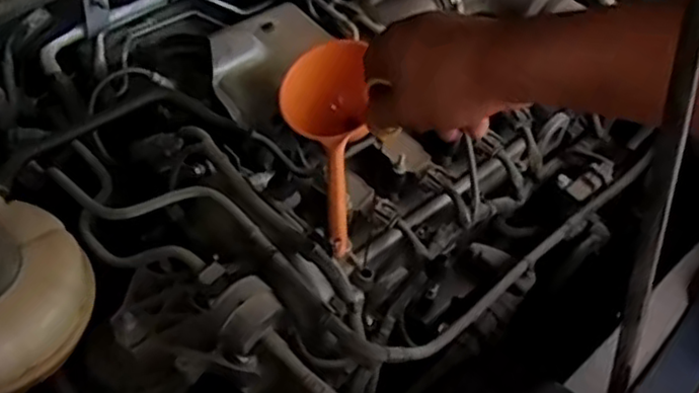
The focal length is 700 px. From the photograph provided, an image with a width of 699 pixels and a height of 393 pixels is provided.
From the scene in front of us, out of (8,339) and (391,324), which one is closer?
(8,339)

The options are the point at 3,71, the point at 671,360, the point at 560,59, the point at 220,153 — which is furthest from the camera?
the point at 3,71

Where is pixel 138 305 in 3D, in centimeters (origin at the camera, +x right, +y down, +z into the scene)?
(-18.7, 9.6, 62.4)

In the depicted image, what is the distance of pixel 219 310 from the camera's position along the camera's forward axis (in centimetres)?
55.1

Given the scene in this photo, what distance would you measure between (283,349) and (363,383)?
0.084 metres

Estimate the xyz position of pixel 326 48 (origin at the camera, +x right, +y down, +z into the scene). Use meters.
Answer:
(-0.022, -0.143, 0.680)

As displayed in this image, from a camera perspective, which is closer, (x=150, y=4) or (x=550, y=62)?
(x=550, y=62)

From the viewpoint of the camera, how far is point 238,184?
61.6 centimetres

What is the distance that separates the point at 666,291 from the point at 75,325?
19.73 inches

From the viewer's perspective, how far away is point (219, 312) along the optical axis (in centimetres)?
55.0

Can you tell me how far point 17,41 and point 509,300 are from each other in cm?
58.5

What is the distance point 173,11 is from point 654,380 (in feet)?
2.640

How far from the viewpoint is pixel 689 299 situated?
23.79 inches

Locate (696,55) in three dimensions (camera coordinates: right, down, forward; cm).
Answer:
(10.4, -4.2, 21.0)

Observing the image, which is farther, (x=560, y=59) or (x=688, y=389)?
(x=688, y=389)

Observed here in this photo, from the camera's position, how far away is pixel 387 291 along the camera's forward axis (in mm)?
707

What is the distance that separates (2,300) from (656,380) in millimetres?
485

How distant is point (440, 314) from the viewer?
68.6 centimetres

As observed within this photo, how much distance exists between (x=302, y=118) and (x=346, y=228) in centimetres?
11.8

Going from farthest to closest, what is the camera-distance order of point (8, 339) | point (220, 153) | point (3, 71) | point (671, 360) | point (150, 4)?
point (150, 4), point (3, 71), point (220, 153), point (671, 360), point (8, 339)

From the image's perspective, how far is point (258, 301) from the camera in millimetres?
554

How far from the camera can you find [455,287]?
0.695m

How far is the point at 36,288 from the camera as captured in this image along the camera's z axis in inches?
20.43
